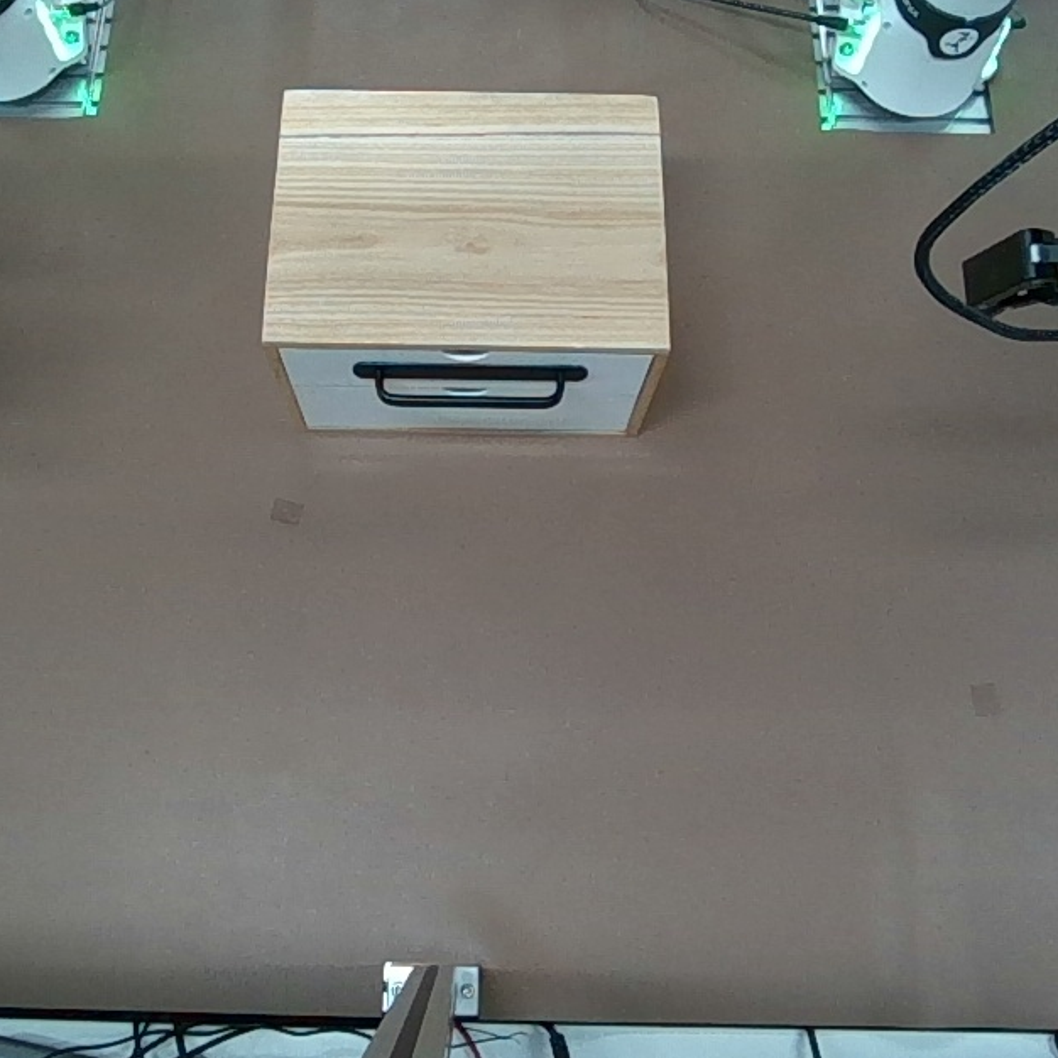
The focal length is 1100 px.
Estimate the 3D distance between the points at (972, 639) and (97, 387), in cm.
91.6
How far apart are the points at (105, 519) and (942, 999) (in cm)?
89.2
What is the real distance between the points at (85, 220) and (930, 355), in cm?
92.7
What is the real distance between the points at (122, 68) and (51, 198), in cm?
18.6
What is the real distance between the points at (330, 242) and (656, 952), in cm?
68.9
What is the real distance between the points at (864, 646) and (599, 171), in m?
0.517
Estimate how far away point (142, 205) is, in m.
1.230
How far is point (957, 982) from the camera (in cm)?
96.7
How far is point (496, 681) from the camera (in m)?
1.057
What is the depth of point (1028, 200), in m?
1.226
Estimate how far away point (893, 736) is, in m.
1.034
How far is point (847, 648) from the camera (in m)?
1.065
